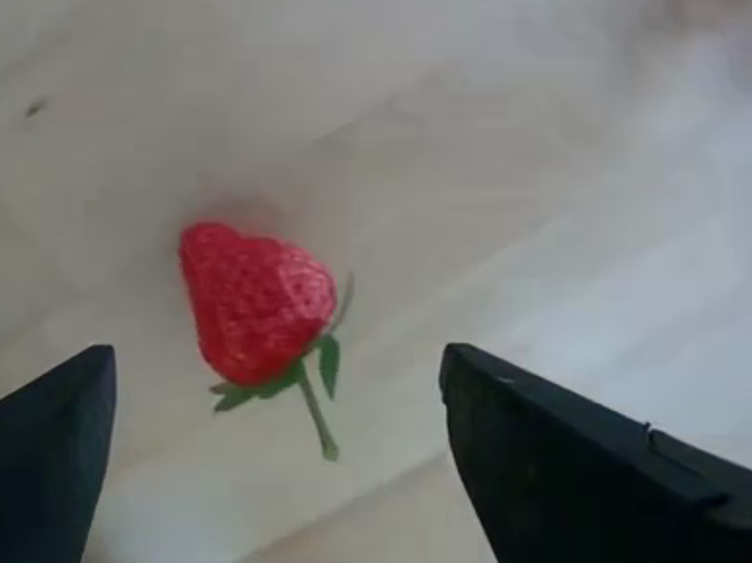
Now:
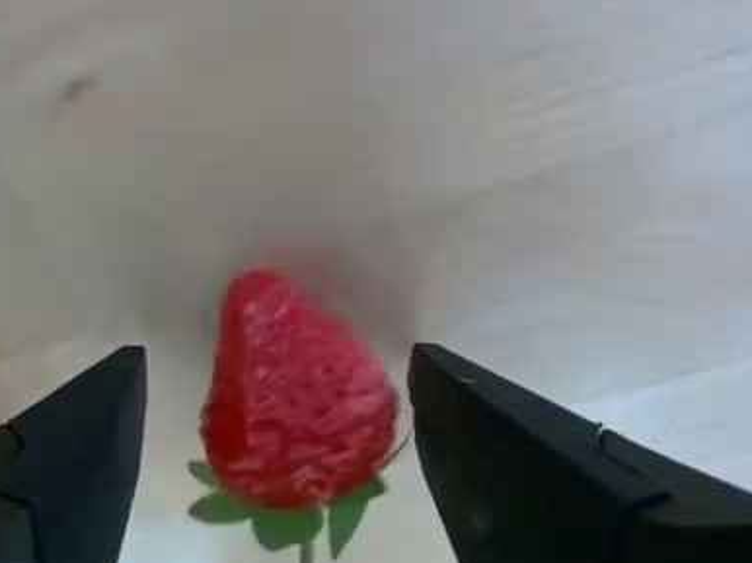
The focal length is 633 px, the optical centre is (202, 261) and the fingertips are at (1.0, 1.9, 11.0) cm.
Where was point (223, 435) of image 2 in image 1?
[213, 345]
